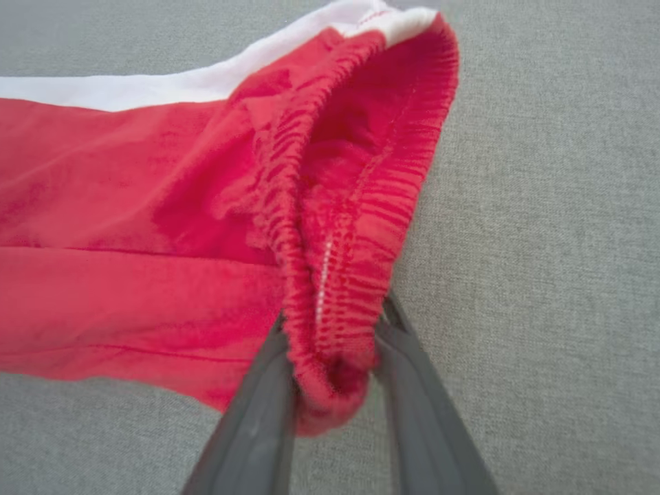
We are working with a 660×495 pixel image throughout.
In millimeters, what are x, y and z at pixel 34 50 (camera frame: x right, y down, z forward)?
(-230, -153, 263)

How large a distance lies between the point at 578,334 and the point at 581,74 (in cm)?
13.6

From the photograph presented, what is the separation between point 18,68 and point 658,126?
40.4 centimetres

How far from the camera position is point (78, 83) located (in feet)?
0.662

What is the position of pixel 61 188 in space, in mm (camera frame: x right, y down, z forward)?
(-129, -29, 166)

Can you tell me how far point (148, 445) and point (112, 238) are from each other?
0.081m

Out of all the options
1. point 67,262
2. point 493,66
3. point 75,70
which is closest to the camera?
point 67,262

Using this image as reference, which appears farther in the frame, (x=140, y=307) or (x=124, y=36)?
(x=124, y=36)

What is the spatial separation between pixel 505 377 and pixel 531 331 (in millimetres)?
19

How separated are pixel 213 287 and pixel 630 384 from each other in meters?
0.147

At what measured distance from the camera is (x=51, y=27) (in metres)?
0.286

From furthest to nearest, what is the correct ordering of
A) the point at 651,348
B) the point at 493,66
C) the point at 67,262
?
1. the point at 493,66
2. the point at 67,262
3. the point at 651,348

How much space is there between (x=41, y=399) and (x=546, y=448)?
0.641ft

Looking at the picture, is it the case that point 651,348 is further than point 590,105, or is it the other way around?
point 590,105

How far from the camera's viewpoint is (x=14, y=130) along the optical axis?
0.628ft

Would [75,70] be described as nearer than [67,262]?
No

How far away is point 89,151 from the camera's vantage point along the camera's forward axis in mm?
167

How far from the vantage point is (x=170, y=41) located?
22.9 centimetres

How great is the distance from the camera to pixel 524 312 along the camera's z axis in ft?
0.387

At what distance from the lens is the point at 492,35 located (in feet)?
0.611

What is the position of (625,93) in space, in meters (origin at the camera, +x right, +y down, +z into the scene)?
(0.145, -0.076, 0.152)

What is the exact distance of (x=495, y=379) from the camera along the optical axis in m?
0.112

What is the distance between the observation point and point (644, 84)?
15.4 centimetres
